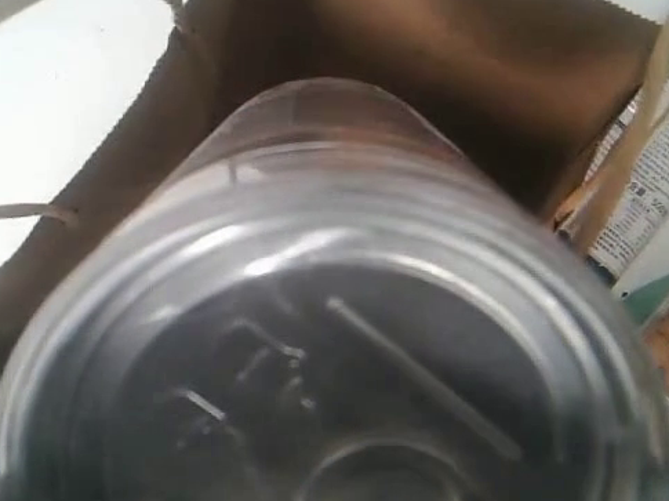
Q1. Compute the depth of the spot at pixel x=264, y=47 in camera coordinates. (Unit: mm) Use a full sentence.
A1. Relative to the camera, the spot at pixel x=264, y=47 sits at a depth of 296 mm.

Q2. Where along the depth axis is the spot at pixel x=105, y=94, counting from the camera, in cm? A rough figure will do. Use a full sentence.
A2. From the lens, the spot at pixel x=105, y=94 is about 51 cm away.

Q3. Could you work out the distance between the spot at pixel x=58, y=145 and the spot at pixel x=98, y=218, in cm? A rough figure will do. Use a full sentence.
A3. The distance separating the spot at pixel x=58, y=145 and the spot at pixel x=98, y=218 is roughly 30 cm.

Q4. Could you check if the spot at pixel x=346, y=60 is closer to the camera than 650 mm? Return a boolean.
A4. True

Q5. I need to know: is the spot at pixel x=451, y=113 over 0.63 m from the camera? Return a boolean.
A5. False

